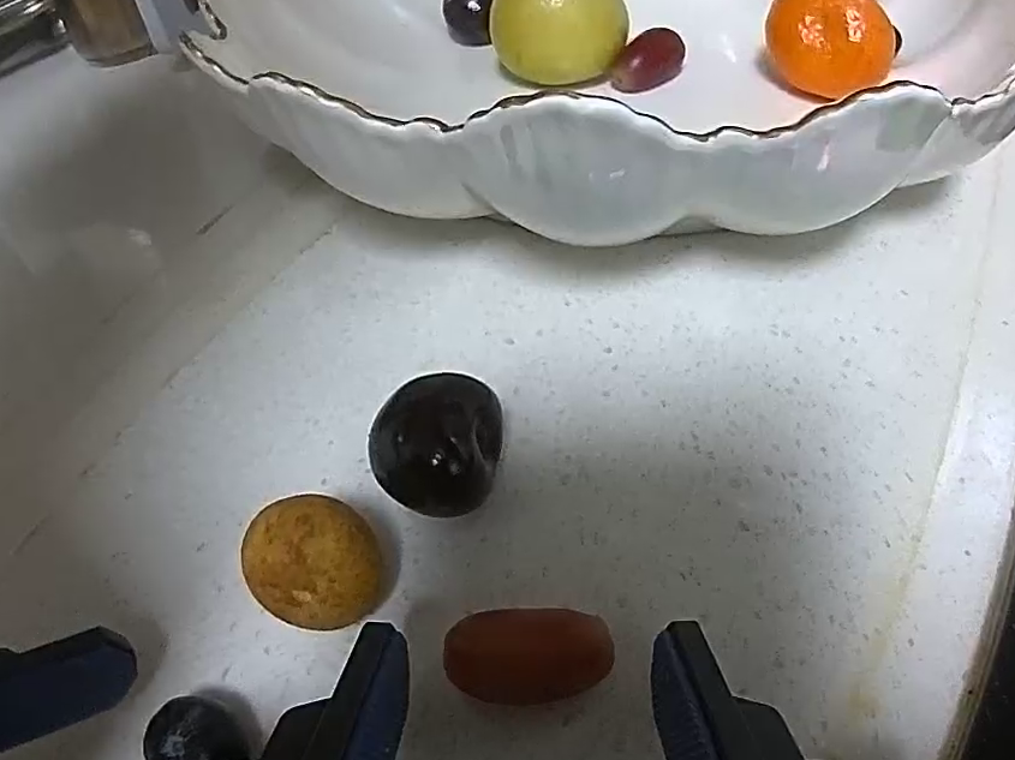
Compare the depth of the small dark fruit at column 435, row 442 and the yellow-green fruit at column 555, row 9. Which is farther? yellow-green fruit
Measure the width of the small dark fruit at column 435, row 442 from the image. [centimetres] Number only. 2.7
